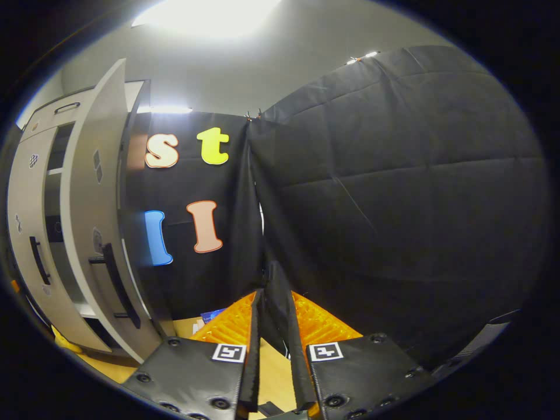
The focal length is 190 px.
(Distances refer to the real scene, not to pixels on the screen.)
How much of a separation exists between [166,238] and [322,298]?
834 millimetres

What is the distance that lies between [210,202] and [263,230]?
1.165 feet

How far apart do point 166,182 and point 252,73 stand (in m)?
1.158

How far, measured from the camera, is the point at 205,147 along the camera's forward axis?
3.237 feet

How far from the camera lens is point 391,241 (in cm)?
48.7

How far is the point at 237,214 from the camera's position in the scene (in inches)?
42.56

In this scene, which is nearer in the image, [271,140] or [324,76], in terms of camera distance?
[324,76]

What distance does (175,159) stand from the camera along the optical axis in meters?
0.867

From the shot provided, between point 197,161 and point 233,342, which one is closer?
point 233,342

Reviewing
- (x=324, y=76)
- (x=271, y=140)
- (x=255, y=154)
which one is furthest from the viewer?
(x=255, y=154)

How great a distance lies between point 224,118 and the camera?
1.067m

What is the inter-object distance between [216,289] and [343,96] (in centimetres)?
126.8

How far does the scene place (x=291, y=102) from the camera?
78.4 centimetres

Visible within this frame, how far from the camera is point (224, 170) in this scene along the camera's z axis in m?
1.060

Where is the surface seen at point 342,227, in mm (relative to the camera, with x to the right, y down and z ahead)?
(226, 72, 639)

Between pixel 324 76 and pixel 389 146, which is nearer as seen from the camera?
pixel 389 146

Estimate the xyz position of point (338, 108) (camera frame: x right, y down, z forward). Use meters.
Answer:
(0.224, -0.435, 0.581)

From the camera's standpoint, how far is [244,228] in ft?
3.518

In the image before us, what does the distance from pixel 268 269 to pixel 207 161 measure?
81.1cm

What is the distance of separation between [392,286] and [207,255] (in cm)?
91.5

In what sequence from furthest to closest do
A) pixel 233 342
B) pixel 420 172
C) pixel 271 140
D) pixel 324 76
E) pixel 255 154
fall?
pixel 255 154 → pixel 271 140 → pixel 324 76 → pixel 420 172 → pixel 233 342

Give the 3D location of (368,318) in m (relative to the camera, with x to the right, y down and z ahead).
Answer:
(0.344, 0.464, 0.540)

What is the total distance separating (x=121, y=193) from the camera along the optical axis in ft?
0.966
